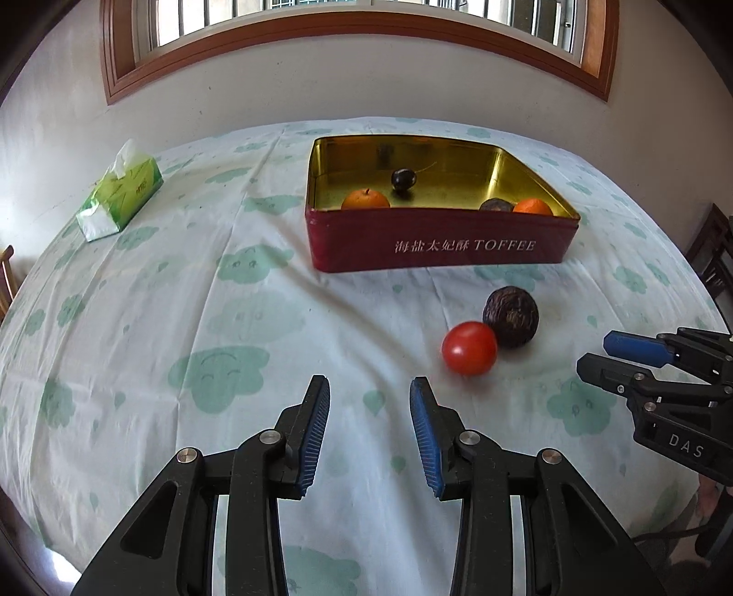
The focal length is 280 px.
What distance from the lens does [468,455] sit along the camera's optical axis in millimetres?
70

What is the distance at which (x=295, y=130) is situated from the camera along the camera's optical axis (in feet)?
1.48

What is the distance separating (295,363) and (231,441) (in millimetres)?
58

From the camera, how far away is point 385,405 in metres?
0.14

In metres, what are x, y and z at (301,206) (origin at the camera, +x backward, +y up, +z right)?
(-0.265, 0.104, -0.067)

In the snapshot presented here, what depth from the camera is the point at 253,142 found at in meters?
0.42

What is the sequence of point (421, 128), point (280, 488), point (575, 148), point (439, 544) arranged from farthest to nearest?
point (575, 148) > point (421, 128) > point (439, 544) > point (280, 488)

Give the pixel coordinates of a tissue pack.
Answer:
(121, 192)

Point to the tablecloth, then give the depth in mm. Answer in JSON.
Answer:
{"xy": [137, 321], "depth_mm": 170}

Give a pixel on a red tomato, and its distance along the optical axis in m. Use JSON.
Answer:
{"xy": [469, 347], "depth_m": 0.139}

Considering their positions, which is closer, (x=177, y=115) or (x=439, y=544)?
(x=439, y=544)

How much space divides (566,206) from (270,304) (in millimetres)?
273

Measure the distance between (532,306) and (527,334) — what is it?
1.8 centimetres

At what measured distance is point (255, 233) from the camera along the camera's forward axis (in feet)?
0.77

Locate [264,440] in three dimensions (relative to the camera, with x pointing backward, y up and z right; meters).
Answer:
(-0.073, -0.038, -0.031)

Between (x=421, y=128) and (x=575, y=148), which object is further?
(x=575, y=148)

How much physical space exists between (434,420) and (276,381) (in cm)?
9.6

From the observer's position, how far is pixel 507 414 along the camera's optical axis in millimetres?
138

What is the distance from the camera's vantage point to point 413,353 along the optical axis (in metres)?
0.16

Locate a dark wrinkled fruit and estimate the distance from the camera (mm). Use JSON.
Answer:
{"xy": [511, 317], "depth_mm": 155}

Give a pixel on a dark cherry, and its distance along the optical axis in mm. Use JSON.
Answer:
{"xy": [402, 178], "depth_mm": 274}

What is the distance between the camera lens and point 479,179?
0.33 metres
